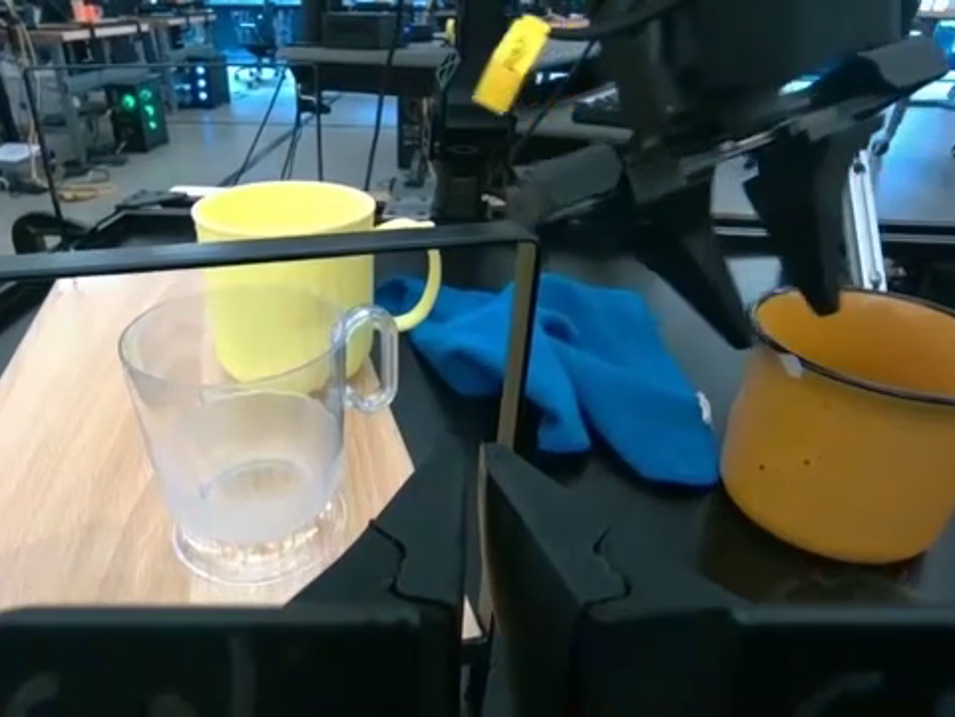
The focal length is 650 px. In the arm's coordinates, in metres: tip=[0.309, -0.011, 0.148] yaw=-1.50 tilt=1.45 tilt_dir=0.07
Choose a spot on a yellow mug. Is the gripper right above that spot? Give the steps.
Yellow mug: at (263, 210)
Spot straight below the gripper: below the image
Error right in the image ≈ -0.087 m
Error up in the image ≈ 0.234 m
Image right, in the arm's axes = (cos(yaw), sin(yaw)) = (cos(-1.50), sin(-1.50)) = (0.071, -0.997)
Image up, in the arm's axes = (-sin(yaw), cos(yaw)) = (0.997, 0.071)
Move = error right · image right + error up · image up = -0.087 · (0.071, -0.997) + 0.234 · (0.997, 0.071) = (0.227, 0.103) m
Goal = tip + move = (0.309, -0.011) + (0.227, 0.103) = (0.536, 0.092) m
Distance to move = √(0.227² + 0.103²) = 0.249 m
Lined up (within 0.02 m)? 0.249 ≥ 0.02, so no
